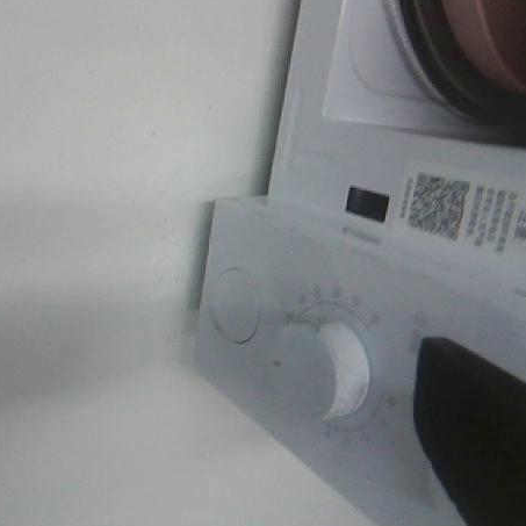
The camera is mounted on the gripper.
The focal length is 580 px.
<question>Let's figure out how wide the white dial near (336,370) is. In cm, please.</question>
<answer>3.8 cm</answer>
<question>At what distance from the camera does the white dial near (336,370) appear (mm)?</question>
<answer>208 mm</answer>
